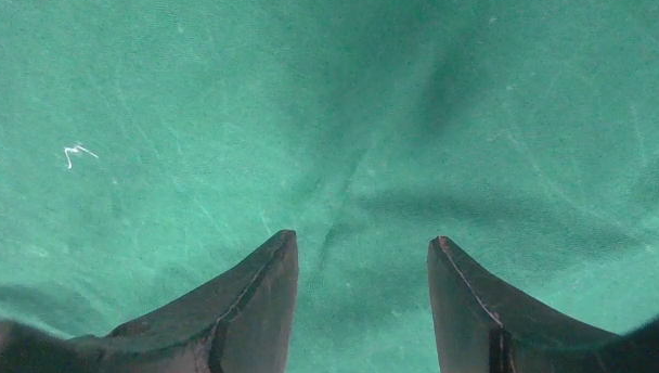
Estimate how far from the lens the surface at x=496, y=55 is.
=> Approximately 14.9 cm.
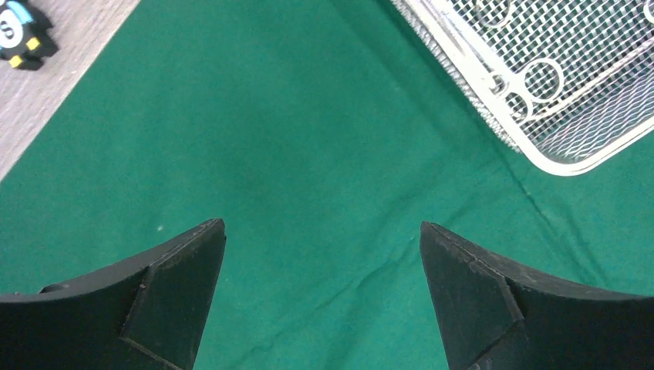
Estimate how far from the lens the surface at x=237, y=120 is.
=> Approximately 28.7 cm.
